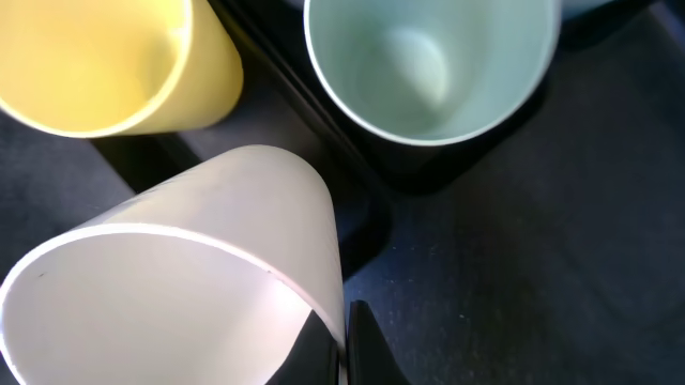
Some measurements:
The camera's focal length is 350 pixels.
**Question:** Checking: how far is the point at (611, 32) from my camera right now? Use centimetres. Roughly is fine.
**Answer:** 19 cm

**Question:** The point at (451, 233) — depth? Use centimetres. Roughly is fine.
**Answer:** 21 cm

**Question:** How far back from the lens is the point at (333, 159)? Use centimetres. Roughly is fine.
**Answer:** 20 cm

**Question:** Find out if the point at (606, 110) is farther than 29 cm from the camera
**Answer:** no

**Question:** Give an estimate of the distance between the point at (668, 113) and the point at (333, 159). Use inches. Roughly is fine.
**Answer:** 8 in

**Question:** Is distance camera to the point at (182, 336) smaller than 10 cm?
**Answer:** no

